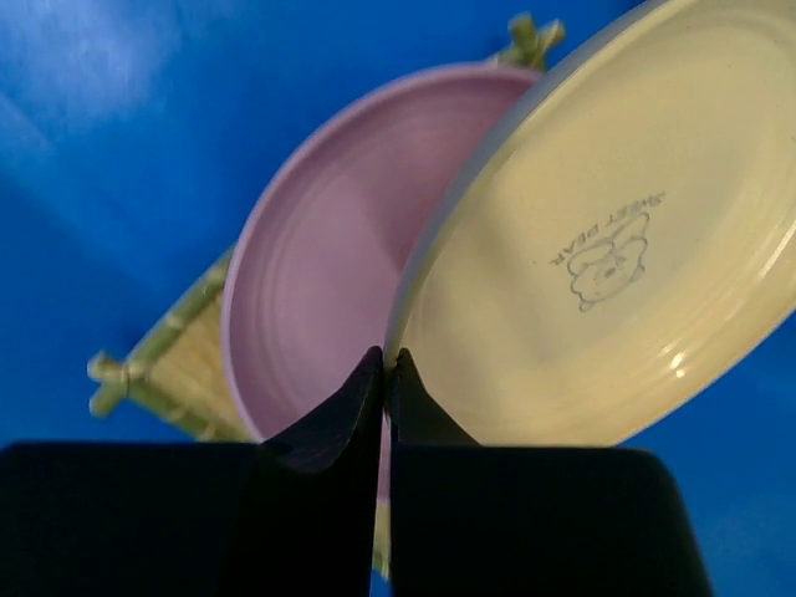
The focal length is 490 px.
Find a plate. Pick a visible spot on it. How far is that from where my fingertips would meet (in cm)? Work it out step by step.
Where the fingertips would meet: at (389, 357), depth ≈ 14.9 cm
Plate: at (332, 229), depth ≈ 18.6 cm
Forward = object depth - fingertip depth = 18.6 - 14.9 = 3.7 cm
Right of the fingertips ≈ -2.3 cm
Down from the fingertips ≈ -4.4 cm
Distance = √(forward² + right² + down²) = √(3.7² + (-2.3)² + (-4.4)²) = 6.2 cm
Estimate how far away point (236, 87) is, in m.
0.17
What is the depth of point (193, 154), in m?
0.18
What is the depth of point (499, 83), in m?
0.18
